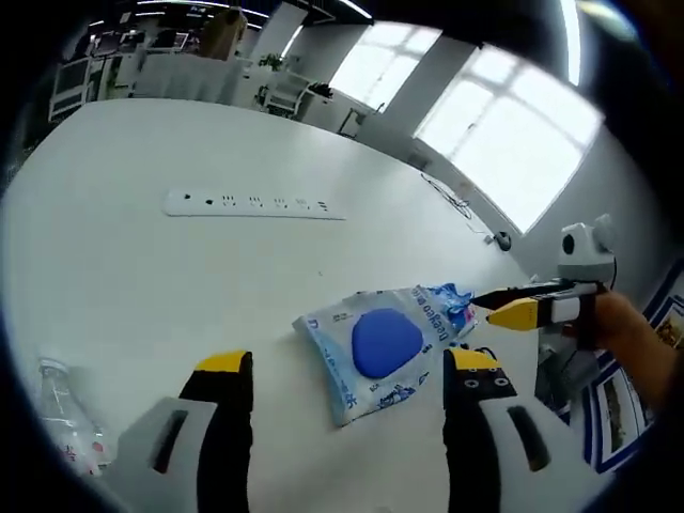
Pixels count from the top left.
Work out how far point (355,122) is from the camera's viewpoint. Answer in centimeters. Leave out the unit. 267.6
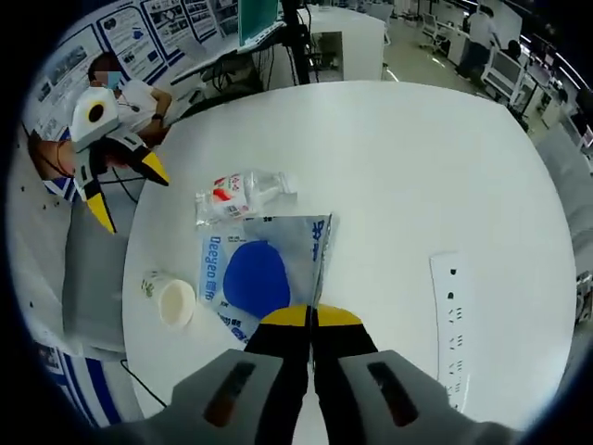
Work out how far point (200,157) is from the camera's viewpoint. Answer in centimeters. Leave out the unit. 35.9
